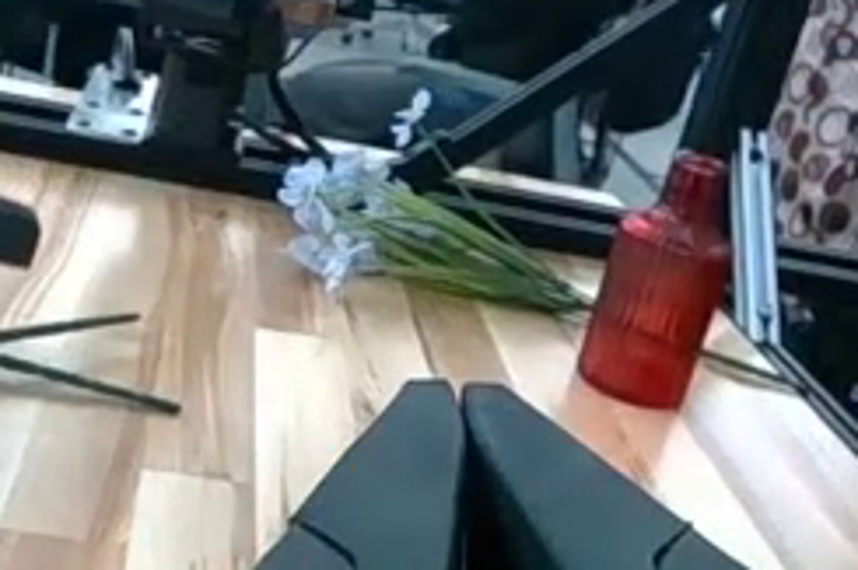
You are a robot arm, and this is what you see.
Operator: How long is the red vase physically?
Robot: Looks like 12.8cm.
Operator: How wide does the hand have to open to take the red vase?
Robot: That'd be about 5.8cm.
